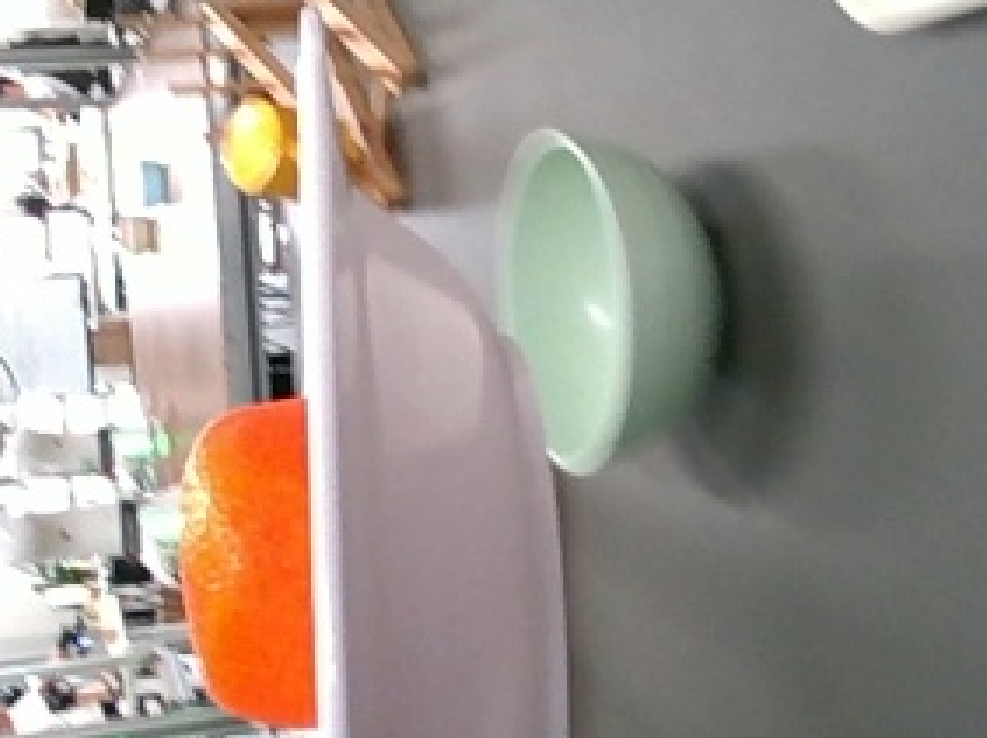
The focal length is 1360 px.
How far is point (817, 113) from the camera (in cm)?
45.3
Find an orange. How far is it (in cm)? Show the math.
Pixel: (243, 550)
Opposite edges: (241, 412), (249, 719)
Apparent size = sqrt((249 - 241)^2 + (719 - 412)^2) = 307 px
Physical size: about 5.0 cm
Depth = focal length * physical size / apparent size = 1360 * 5.0 / 307 = 22.1 cm
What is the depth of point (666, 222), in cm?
49.5
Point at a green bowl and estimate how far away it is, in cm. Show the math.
Pixel: (568, 281)
Opposite edges: (547, 131), (661, 432)
Apparent size = sqrt((661 - 547)^2 + (432 - 131)^2) = 322 px
Physical size: about 13.2 cm
Depth = focal length * physical size / apparent size = 1360 * 13.2 / 322 = 55.8 cm
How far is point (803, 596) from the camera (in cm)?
48.8
